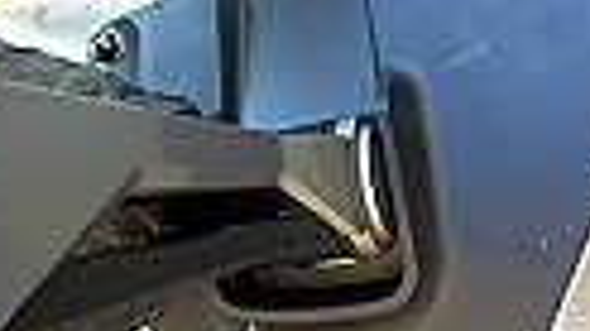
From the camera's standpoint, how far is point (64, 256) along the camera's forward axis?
0.470ft

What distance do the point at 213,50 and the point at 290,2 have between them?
4.35 inches

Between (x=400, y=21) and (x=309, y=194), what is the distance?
22.1cm

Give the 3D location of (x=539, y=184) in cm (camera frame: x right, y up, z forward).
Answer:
(20.1, -1.6, 34.1)

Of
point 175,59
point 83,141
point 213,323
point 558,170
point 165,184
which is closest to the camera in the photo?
point 83,141

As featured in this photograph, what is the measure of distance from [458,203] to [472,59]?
0.131m

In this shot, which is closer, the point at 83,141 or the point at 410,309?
the point at 83,141

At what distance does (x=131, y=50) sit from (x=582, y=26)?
1.697 ft

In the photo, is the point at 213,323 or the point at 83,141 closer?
the point at 83,141

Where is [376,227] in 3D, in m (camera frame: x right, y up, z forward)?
(0.065, -0.049, 0.340)

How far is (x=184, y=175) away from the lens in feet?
0.631

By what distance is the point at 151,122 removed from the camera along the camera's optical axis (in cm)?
17.7

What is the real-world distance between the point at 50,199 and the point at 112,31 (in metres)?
0.520

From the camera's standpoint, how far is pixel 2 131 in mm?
128

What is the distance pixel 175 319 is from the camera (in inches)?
19.56

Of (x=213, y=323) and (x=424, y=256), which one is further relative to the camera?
(x=213, y=323)

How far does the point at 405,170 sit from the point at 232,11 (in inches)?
12.40

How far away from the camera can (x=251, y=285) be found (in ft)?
1.472

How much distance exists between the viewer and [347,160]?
1.074 ft

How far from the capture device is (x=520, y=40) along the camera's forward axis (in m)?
0.362

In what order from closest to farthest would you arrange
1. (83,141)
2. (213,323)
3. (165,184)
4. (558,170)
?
(83,141) → (165,184) → (558,170) → (213,323)

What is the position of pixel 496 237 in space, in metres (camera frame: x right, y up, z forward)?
(0.167, -0.060, 0.350)

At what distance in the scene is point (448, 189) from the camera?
36.9 centimetres
